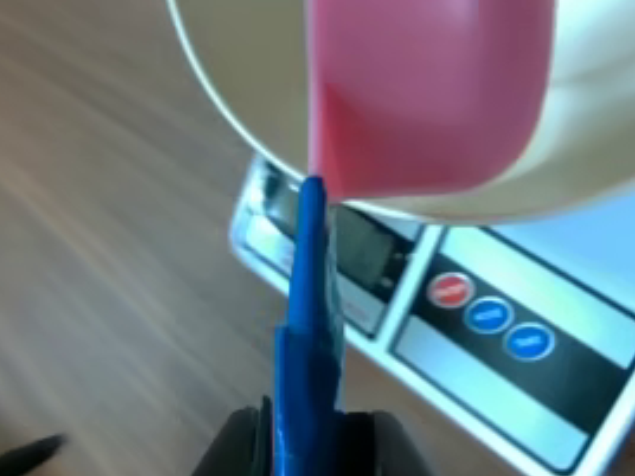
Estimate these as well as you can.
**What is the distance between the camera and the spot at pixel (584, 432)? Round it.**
Approximately 22 cm.

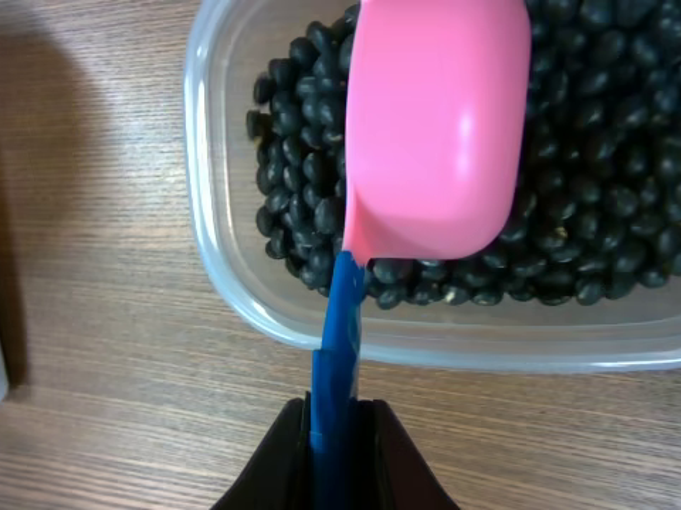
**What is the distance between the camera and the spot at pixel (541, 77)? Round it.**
Approximately 14 cm.

